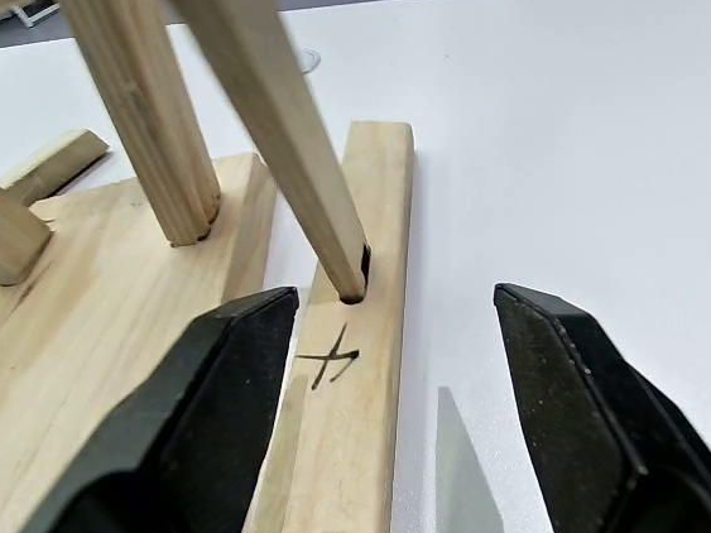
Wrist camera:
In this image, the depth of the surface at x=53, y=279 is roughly 205 millimetres.
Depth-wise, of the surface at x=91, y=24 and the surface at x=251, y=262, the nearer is the surface at x=91, y=24.
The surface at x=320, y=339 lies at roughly 135 millimetres from the camera.
